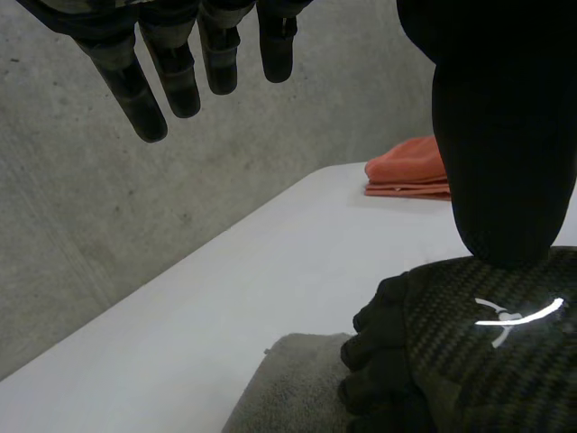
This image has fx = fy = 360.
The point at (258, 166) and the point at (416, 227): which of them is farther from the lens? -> point at (258, 166)
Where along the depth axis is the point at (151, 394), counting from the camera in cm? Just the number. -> 38.1
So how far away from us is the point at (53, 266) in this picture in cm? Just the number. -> 58.6
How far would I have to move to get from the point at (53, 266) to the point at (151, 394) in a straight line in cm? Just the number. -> 33.7
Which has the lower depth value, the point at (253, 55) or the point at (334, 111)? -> point at (253, 55)
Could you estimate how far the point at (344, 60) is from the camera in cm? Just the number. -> 109.3
